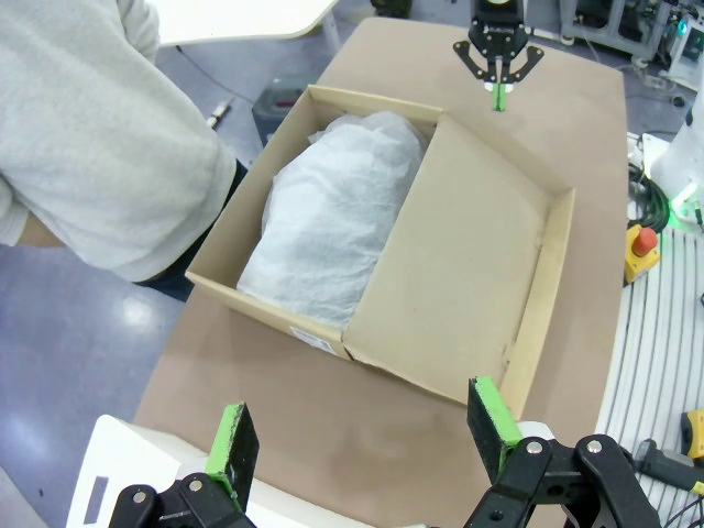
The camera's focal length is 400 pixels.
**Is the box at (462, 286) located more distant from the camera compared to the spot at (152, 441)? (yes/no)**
yes

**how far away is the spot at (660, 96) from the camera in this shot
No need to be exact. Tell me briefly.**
It's roughly 1.64 meters from the lens.

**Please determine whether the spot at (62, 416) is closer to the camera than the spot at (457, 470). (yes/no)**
no

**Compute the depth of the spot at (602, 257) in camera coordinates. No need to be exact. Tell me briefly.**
0.50 meters.

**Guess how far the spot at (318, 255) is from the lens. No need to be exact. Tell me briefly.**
Roughly 0.46 meters from the viewpoint.

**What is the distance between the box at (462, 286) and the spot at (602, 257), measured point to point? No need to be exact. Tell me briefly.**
Around 0.24 meters.

